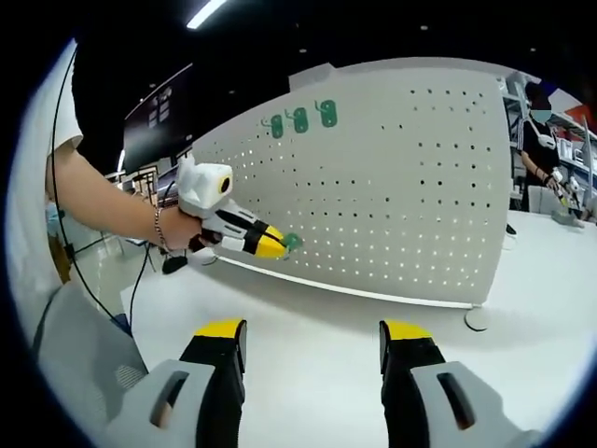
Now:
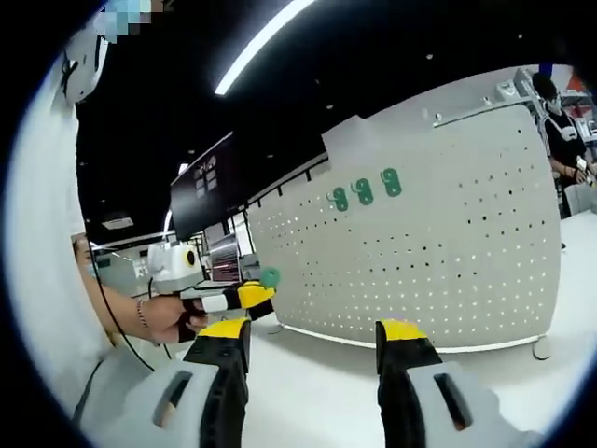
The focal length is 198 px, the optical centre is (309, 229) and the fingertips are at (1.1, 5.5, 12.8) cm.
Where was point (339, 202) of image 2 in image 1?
[274, 128]
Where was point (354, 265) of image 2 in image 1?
[293, 205]
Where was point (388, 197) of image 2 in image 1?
[323, 127]
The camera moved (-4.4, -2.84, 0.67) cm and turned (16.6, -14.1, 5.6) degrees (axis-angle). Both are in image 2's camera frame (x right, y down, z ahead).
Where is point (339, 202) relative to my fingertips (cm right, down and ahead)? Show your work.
In image 1: (274, 128)
Lens distortion: too large to triangulate
Depth by eye ≈ 36.0 cm
Right of the camera ≈ 5.5 cm
Down from the camera ≈ -5.1 cm
Offset = (right, down, depth) - fingertips = (5.5, -5.1, 36.0) - (1.1, 5.5, 12.8) = (4.4, -10.6, 23.2) cm
Would closing now pinch that exact spot? no
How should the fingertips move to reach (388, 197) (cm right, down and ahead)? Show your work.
In image 1: (323, 127)
Lens distortion: too large to triangulate
Depth by eye ≈ 29.3 cm
Right of the camera ≈ 12.5 cm
Down from the camera ≈ -5.1 cm
Offset = (right, down, depth) - fingertips = (12.5, -5.1, 29.3) - (1.1, 5.5, 12.8) = (11.4, -10.6, 16.5) cm
Would closing now pinch that exact spot? no
